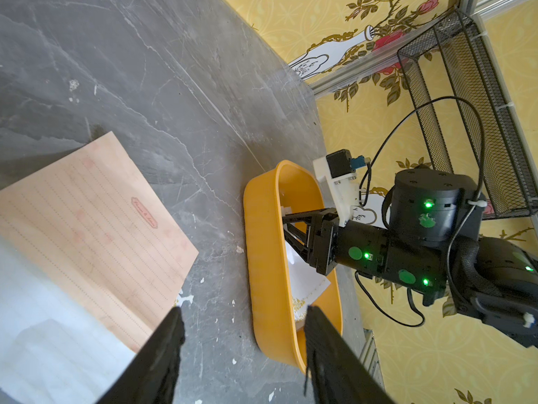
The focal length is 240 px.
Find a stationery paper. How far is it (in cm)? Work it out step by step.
Position in the image: (83, 215)
Edge pixels: (40, 170), (178, 290)
Span in pixels = sqrt((178 - 40)^2 + (290 - 170)^2) = 183 px
Actual span: about 13.7 cm
Depth = focal length * actual span / span in pixels = 240 * 13.7 / 183 = 18.0 cm
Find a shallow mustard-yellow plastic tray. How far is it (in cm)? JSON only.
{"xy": [286, 186], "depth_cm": 38.7}
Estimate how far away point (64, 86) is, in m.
0.182
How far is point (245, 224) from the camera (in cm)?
31.7
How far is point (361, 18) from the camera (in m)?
0.567
